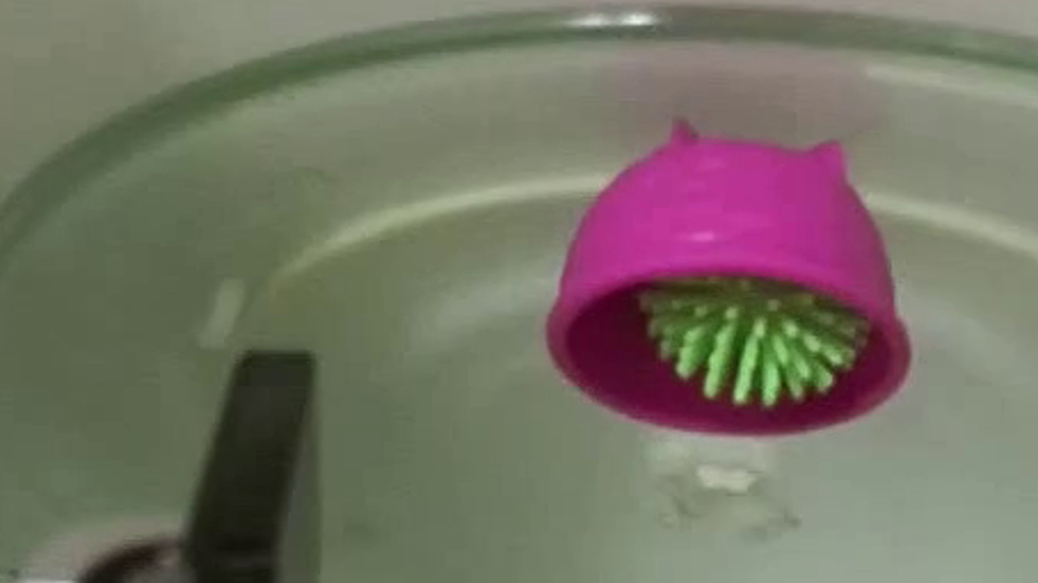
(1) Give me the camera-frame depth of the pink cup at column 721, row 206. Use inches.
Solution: 10.8 in
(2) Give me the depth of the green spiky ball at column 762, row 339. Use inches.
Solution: 11.3 in
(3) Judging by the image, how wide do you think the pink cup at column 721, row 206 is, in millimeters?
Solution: 54 mm
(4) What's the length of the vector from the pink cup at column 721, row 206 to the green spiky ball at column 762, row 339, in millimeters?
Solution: 28 mm
